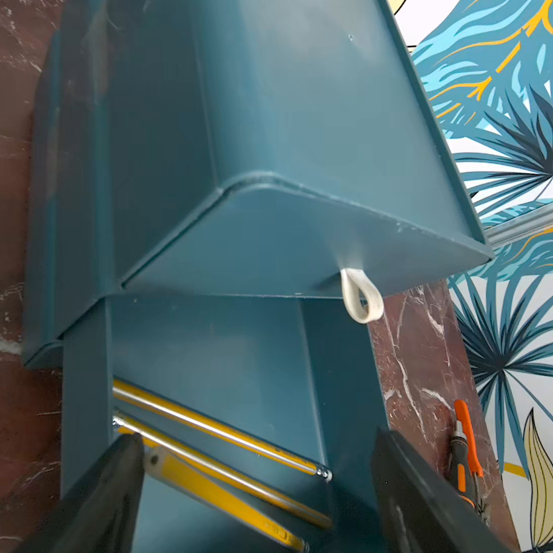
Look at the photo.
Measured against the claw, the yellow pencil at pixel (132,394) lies left.
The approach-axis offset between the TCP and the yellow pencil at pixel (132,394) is 6.3 centimetres.
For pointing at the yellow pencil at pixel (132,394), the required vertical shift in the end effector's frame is down.
